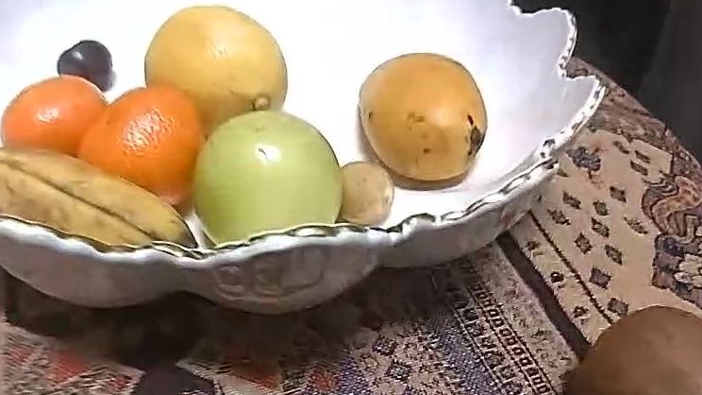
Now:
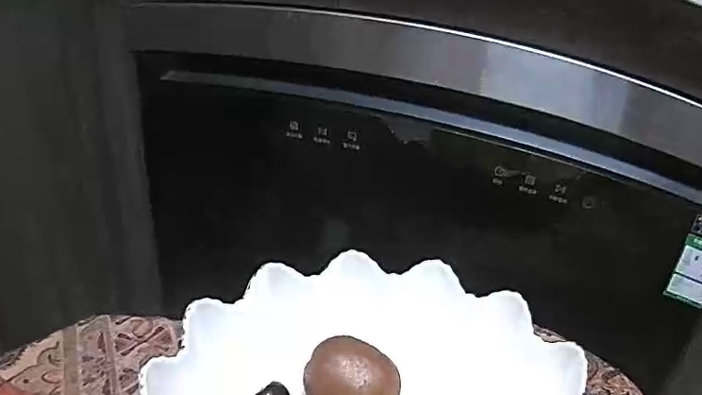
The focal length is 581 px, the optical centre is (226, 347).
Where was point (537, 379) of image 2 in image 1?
[447, 11]
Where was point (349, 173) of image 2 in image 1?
out of view
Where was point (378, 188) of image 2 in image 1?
out of view
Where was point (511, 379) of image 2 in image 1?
[412, 11]
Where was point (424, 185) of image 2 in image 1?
out of view
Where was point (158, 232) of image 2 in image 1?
hidden
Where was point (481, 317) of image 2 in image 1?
out of view
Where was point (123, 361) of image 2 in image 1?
out of view
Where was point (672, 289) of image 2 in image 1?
out of view
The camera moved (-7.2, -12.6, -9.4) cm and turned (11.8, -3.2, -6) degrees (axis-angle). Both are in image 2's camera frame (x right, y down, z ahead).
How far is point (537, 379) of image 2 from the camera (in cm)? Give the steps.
Match in image 1: (447, 11)
Lens distortion: too large to triangulate
Depth by eye ≈ 34.9 cm
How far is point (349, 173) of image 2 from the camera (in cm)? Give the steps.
Match in image 1: out of view, so can't triangulate
Depth by eye ≈ 51.3 cm
